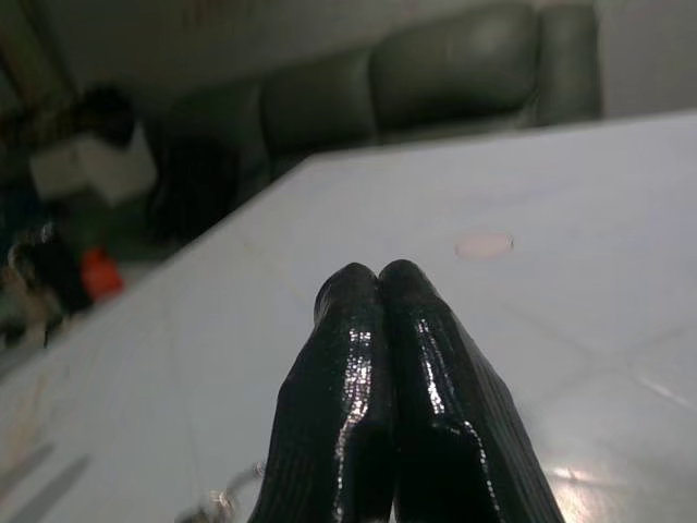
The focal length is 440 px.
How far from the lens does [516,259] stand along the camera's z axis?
36.6cm

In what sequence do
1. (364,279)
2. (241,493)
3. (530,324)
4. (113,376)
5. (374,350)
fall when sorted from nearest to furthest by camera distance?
(374,350)
(364,279)
(241,493)
(530,324)
(113,376)

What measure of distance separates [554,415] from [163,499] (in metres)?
0.206

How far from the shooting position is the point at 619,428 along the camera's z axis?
0.205 metres

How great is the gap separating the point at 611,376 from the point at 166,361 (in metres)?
0.309

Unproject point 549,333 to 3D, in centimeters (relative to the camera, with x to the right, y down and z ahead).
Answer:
(12.5, 4.9, 27.6)

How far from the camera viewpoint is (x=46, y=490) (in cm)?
26.0

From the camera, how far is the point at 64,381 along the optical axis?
364 mm

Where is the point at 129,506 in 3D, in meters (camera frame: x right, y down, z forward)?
(-0.116, 0.133, 0.234)

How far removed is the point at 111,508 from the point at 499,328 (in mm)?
249

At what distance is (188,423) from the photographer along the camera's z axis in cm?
28.2

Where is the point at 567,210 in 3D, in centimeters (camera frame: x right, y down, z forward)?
(20.9, -4.2, 42.3)

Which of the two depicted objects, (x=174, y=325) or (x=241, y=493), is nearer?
(x=241, y=493)

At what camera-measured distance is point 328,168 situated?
860mm

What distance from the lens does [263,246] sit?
1.756 ft

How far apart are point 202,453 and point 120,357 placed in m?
0.166

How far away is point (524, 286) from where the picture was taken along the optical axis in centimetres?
33.0

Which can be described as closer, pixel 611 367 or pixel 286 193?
pixel 611 367

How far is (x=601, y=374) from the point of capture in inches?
9.36

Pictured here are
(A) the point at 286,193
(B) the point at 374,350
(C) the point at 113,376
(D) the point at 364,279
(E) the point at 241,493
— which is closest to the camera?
(B) the point at 374,350

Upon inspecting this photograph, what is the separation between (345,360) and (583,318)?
265 millimetres

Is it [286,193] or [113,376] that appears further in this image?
[286,193]
